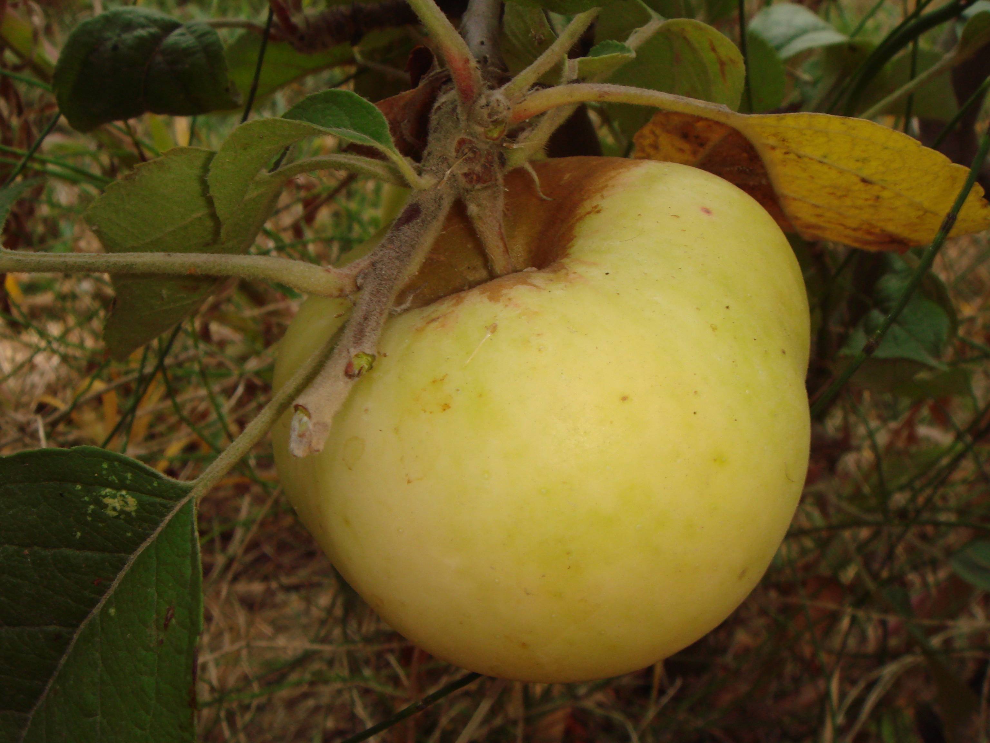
What does the yellow apple at (571, 427) measure across?
(A) 3.9 centimeters
(B) 0.9 centimeters
(C) 8.2 centimeters
(D) 1.8 centimeters
(C) 8.2 centimeters
Give the true size of the thin stem at (616, 96) along its longest axis.
(A) 1.7 centimeters
(B) 3.5 centimeters
(B) 3.5 centimeters
The green leaf at (156, 227) from the thin stem at (616, 96), distance?
(A) 2.2 centimeters
(B) 8.3 centimeters
(C) 16.0 centimeters
(D) 4.3 centimeters
(B) 8.3 centimeters
